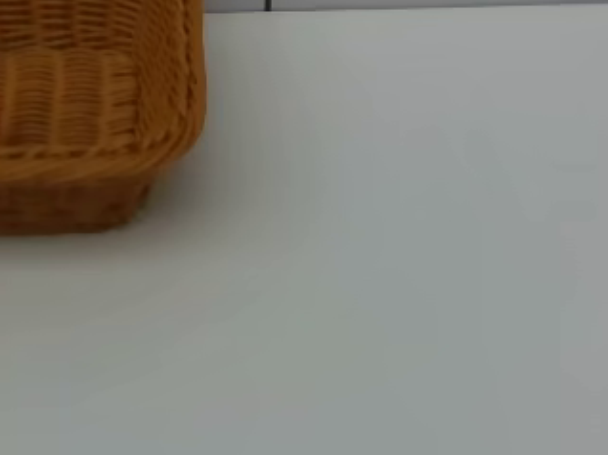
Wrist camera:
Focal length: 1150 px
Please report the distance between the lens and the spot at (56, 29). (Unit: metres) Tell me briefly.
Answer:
The depth of the spot at (56, 29) is 0.634 metres.
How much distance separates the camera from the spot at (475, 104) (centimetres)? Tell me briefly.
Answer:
From the lens, the spot at (475, 104) is about 62.8 centimetres away.
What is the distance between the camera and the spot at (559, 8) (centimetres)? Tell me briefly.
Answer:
The spot at (559, 8) lies at roughly 69.7 centimetres from the camera.
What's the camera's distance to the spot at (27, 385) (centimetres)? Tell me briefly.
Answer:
From where the picture was taken, the spot at (27, 385) is about 47.2 centimetres away.
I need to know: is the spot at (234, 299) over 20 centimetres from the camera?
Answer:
yep
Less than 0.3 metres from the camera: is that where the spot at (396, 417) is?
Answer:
nope
